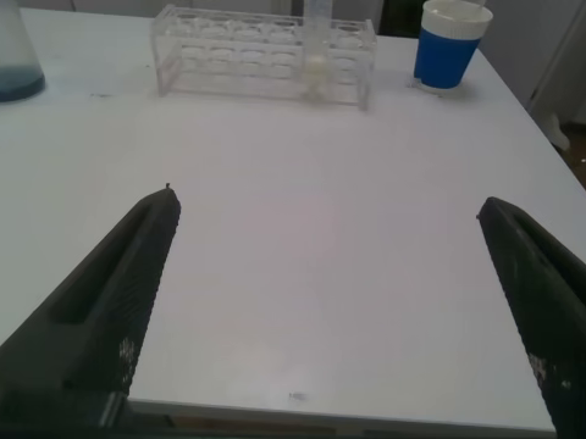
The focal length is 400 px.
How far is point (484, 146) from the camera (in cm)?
40.7
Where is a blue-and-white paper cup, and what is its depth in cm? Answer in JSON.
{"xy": [454, 20], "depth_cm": 42.5}
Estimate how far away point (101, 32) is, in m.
0.573
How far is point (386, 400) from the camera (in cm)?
21.9
